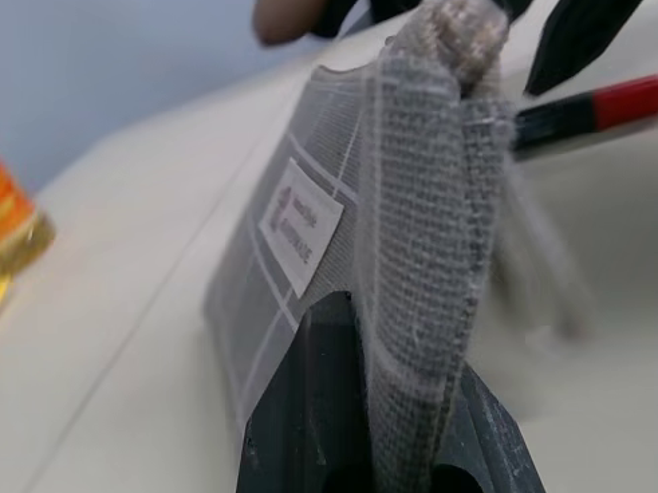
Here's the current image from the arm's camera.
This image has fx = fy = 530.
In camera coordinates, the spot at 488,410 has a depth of 2.6 inches.
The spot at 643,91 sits 9.3 inches from the camera.
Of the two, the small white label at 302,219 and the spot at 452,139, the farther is the small white label at 302,219.
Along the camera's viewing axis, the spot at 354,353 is 2.8 inches out.
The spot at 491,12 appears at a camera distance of 2.6 inches.
